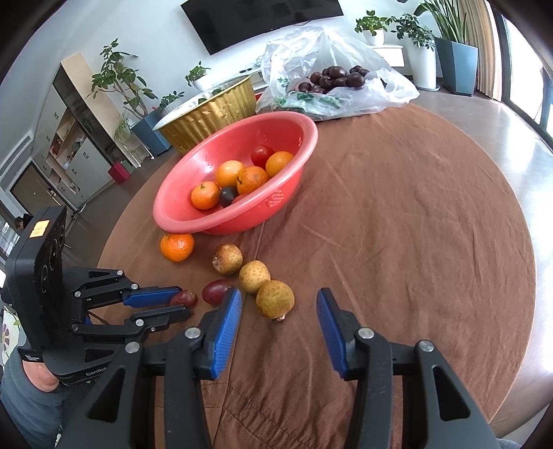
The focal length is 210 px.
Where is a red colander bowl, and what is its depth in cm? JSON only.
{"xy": [287, 131], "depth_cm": 22.7}
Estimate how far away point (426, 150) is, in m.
0.193
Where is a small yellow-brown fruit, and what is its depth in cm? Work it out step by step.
Pixel: (254, 273)
Endpoints: (242, 286), (265, 265)
Span in pixels = √((265 − 242)² + (286 − 265)²) = 31 px
Physical span ≈ 2.3 cm
Distance from the camera = focal length × physical span / span in pixels = 210 × 2.3 / 31 = 15.6 cm
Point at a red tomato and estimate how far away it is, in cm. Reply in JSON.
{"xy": [262, 153], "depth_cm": 24.4}
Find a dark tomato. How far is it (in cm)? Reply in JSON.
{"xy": [227, 193], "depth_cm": 22.4}
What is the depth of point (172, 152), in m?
2.052
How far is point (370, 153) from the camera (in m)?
0.219
